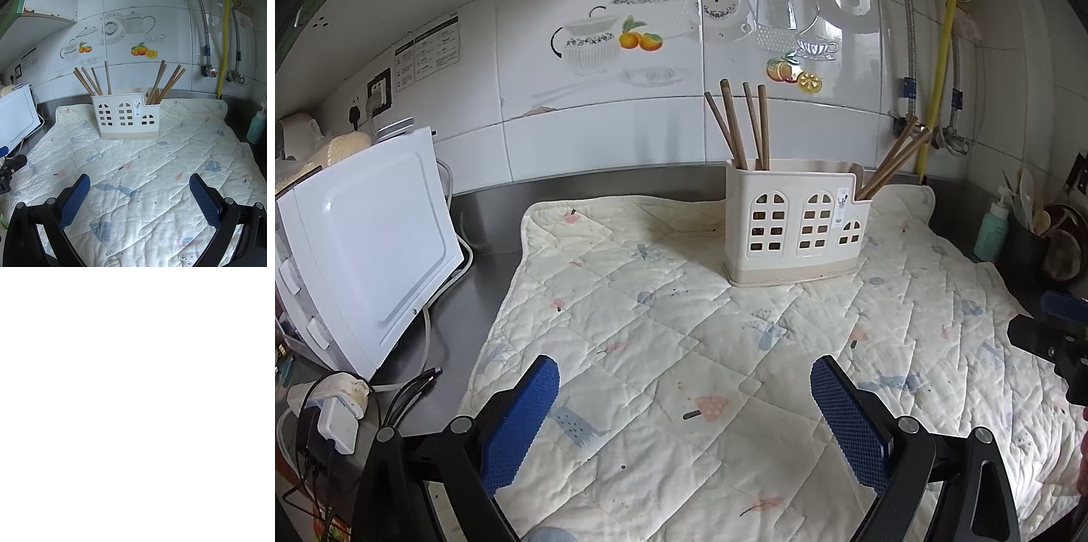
Operator: Taking depth into account, what's the distance between pixel (x=145, y=169) and pixel (x=150, y=158)?
A. 0.161 meters
B. 0.042 meters
C. 0.103 meters
D. 0.066 meters
Robot: B
Operator: Work out how far pixel (x=227, y=173) is from the camera's viewpoint.
A. 0.126 meters
B. 0.229 meters
Robot: B
Operator: How far back from the lens is pixel (x=145, y=169)?
A. 0.064 meters
B. 0.031 meters
C. 0.133 meters
D. 0.278 meters
Robot: D
Operator: For this image, determine the depth of pixel (x=143, y=193).
A. 0.487 meters
B. 0.226 meters
Robot: B
Operator: how far away is pixel (x=108, y=165) from pixel (x=143, y=193)
A. 0.077 meters
B. 0.114 meters
C. 0.052 meters
Robot: B
Operator: Pixel (x=146, y=207) further away than pixel (x=150, y=158)?
A. Yes
B. No
Robot: B
Operator: Which one is farther, camera-wise: pixel (x=218, y=195) or pixel (x=108, y=165)?
A. pixel (x=108, y=165)
B. pixel (x=218, y=195)
Robot: A
Operator: Could you work out the distance between pixel (x=227, y=173) and pixel (x=218, y=195)?
A. 0.239 meters
B. 0.756 meters
C. 1.344 meters
D. 0.425 meters
Robot: A
